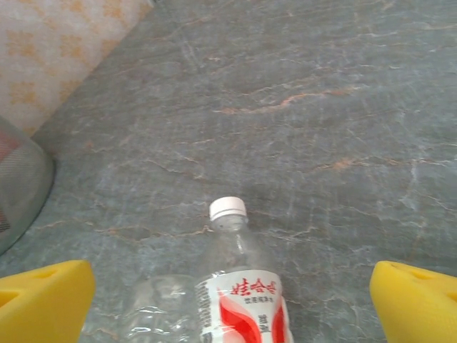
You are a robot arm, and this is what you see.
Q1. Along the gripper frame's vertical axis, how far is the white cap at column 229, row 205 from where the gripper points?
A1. down 6.1 centimetres

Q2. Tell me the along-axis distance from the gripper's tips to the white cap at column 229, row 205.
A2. 13.5 centimetres

